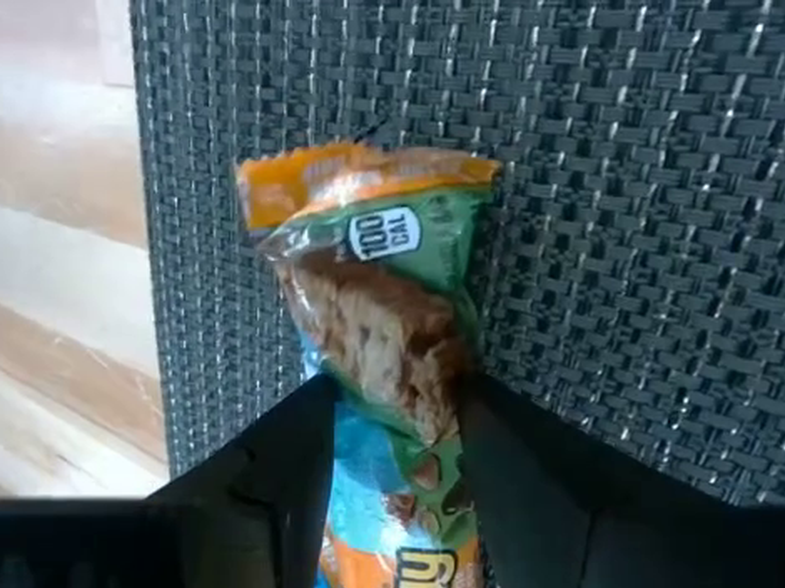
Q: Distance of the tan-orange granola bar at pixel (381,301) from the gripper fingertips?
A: approx 3 centimetres
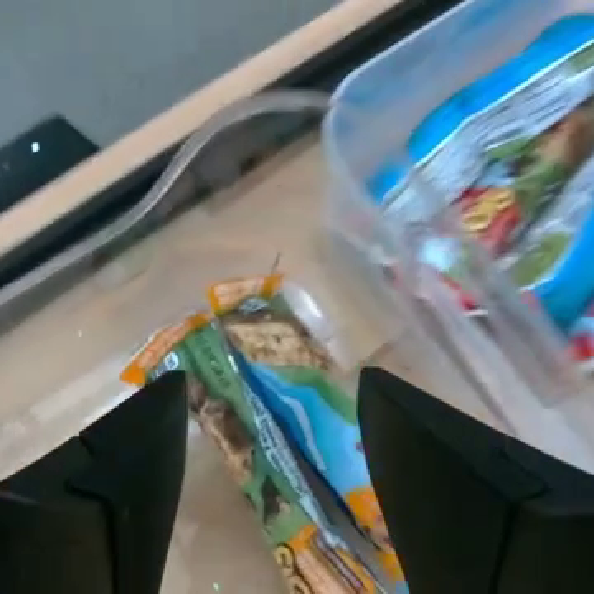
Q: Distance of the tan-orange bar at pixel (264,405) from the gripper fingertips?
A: approx 8 centimetres
